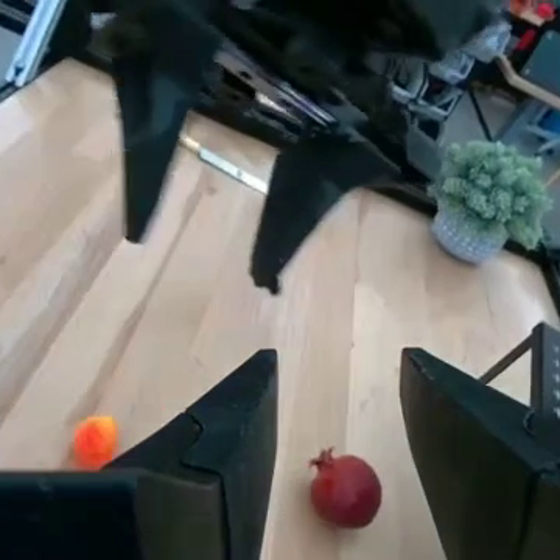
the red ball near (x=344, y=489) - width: 5 centimeters.
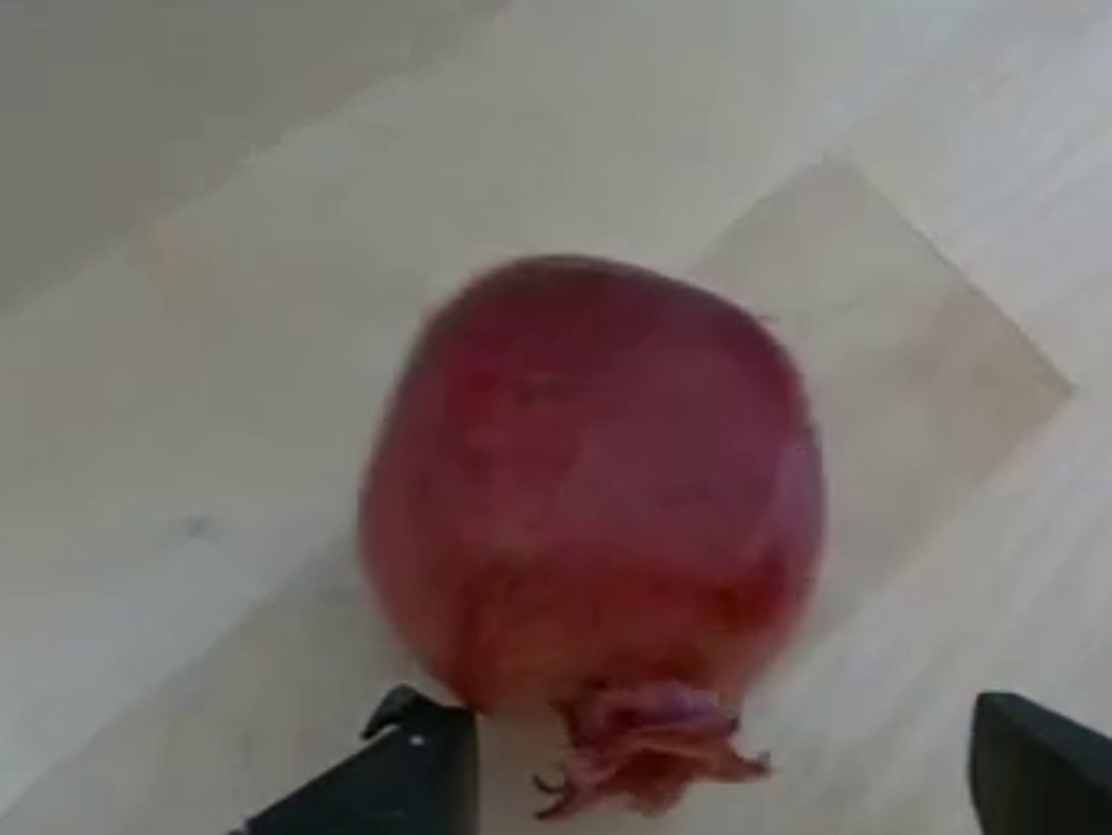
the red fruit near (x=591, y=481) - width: 4 centimeters.
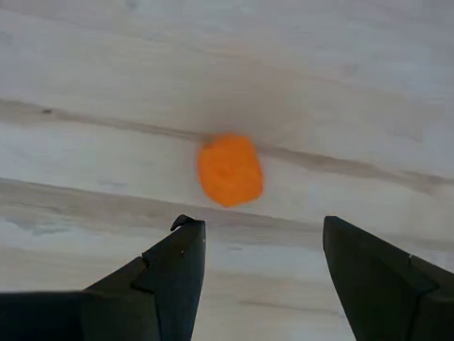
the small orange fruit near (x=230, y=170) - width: 4 centimeters.
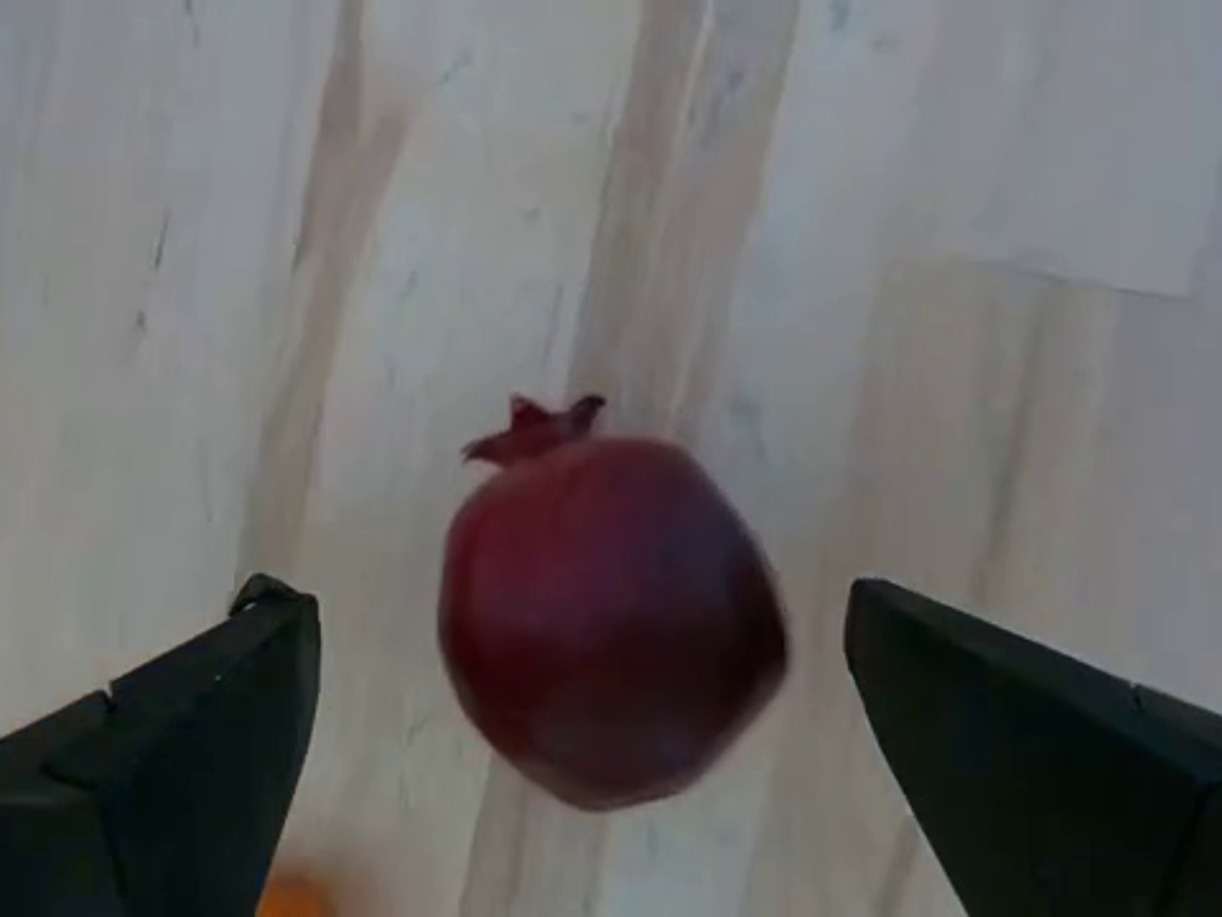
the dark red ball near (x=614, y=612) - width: 4 centimeters.
